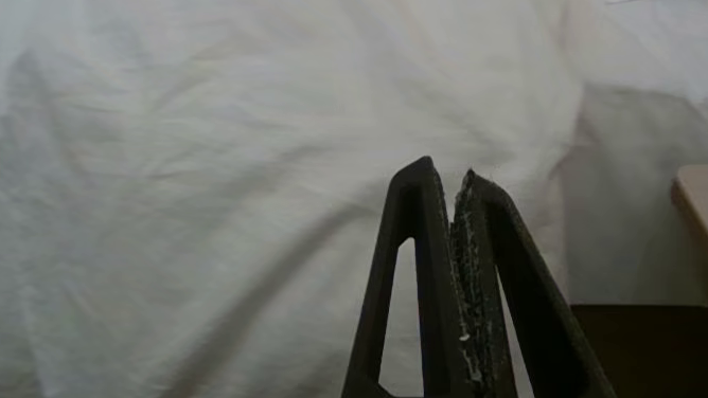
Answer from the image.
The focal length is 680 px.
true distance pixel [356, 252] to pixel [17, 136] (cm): 25.2
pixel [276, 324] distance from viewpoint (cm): 48.2
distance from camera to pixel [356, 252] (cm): 45.0
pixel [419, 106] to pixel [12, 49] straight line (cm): 30.5
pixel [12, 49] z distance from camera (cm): 52.5
